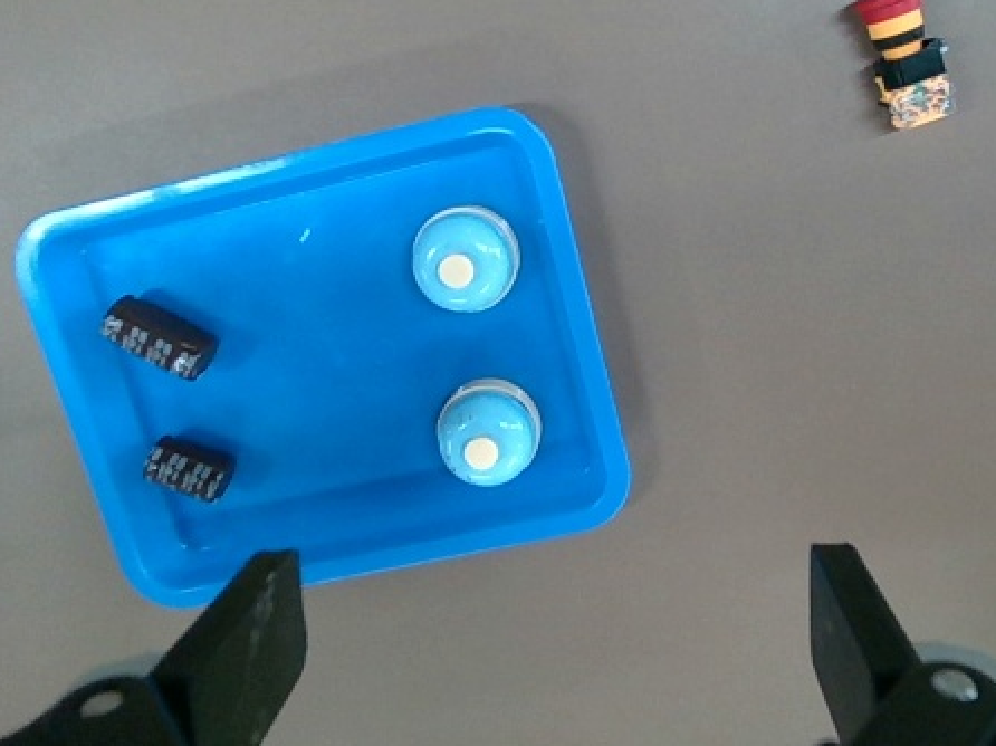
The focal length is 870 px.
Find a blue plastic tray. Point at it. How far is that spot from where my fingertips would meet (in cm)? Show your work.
Where the fingertips would meet: at (555, 564), depth ≈ 16.4 cm
Blue plastic tray: at (282, 255), depth ≈ 53.3 cm
Forward = object depth - fingertip depth = 53.3 - 16.4 = 36.9 cm
Right of the fingertips ≈ -19.3 cm
Down from the fingertips ≈ -5.6 cm
Total distance = √(forward² + right² + down²) = √(36.9² + (-19.3)² + (-5.6)²) = 42.0 cm
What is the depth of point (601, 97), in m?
0.511
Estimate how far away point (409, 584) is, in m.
0.575
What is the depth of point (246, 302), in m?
0.539
